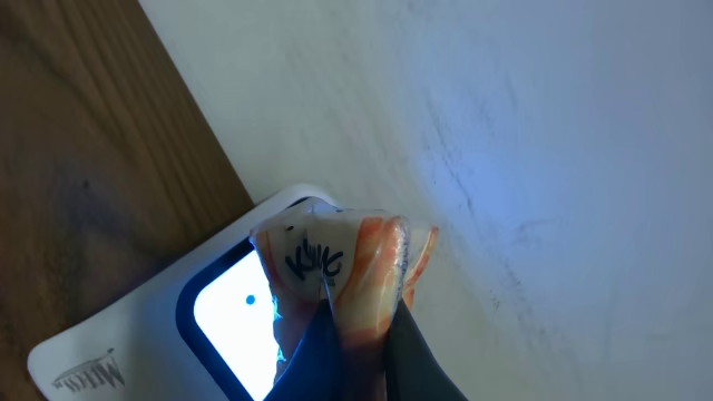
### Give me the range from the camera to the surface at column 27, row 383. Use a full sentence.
Seen from the camera, the surface at column 27, row 383 lies at a depth of 136 millimetres.

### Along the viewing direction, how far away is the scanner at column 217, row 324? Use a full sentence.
Along the camera's viewing axis, the scanner at column 217, row 324 is 140 millimetres out.

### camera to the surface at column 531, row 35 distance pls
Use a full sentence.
From where the picture was taken, the surface at column 531, row 35 is about 171 millimetres away.

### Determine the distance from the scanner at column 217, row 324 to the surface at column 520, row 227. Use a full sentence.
The 3D distance between the scanner at column 217, row 324 and the surface at column 520, row 227 comes to 163 millimetres.

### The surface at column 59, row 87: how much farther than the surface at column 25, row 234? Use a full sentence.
Subtracting the depth of the surface at column 25, row 234 from that of the surface at column 59, row 87 gives 32 millimetres.

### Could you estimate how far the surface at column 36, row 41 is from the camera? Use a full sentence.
The image puts the surface at column 36, row 41 at a depth of 181 millimetres.

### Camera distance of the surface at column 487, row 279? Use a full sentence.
The surface at column 487, row 279 lies at roughly 220 millimetres from the camera.

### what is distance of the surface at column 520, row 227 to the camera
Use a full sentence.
In this image, the depth of the surface at column 520, row 227 is roughly 202 millimetres.

